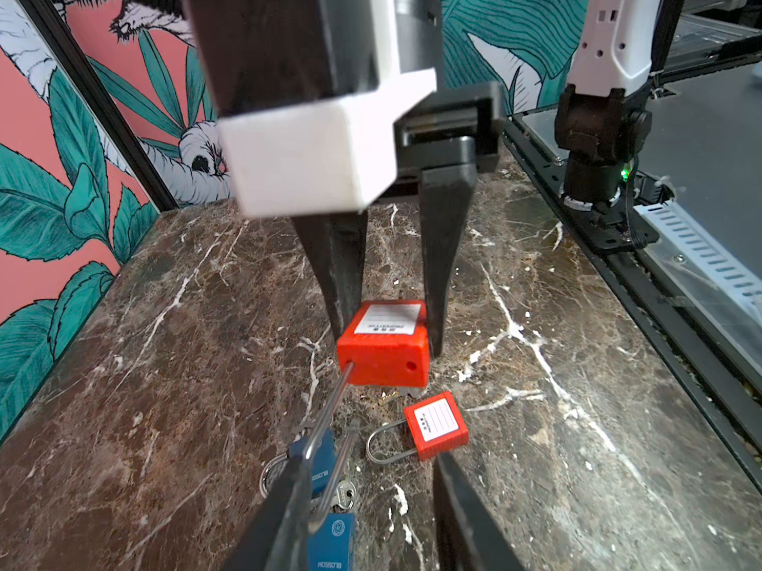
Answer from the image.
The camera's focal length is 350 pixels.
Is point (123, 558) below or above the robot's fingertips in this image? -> Below.
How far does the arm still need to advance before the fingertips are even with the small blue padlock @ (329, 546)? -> ~8.3 cm.
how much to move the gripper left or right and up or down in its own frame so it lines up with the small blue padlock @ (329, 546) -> 2.7 cm to the left and 19.5 cm down.
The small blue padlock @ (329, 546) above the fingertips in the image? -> No.
